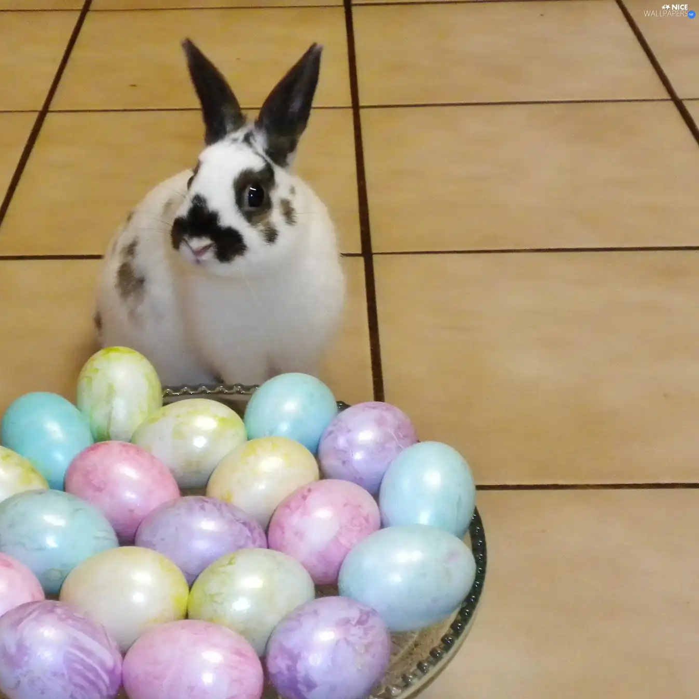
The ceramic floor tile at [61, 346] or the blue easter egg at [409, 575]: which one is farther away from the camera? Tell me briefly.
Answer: The more distant is the ceramic floor tile.
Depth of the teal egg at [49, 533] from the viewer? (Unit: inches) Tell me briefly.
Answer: Maybe 29.3in.
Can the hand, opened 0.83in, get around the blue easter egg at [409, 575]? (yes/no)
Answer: no
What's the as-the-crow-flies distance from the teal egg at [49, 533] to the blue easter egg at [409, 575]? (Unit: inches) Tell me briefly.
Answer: I'd say 6.3in.
